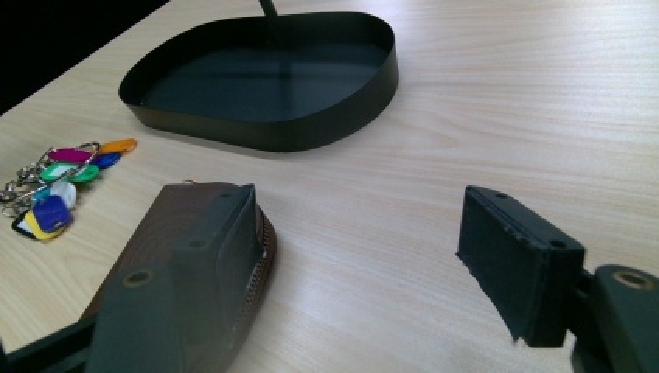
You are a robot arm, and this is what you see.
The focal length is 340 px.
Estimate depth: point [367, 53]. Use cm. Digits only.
30
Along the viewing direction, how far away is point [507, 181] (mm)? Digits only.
184
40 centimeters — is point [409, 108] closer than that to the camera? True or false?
True.
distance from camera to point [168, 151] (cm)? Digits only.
30
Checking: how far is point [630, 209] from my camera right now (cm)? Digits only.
16
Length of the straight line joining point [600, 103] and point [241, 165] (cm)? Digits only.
24
